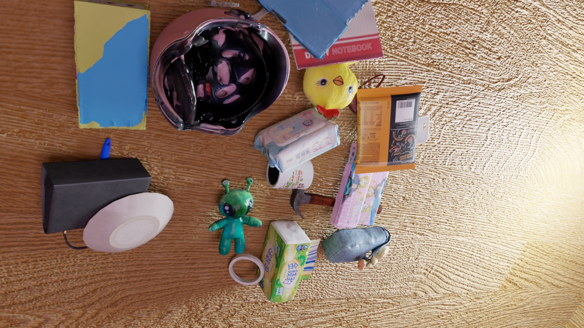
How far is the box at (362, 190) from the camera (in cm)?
113.1
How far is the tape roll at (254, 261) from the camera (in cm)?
109.2
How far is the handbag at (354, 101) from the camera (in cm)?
102.1
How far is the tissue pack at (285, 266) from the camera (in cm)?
111.2
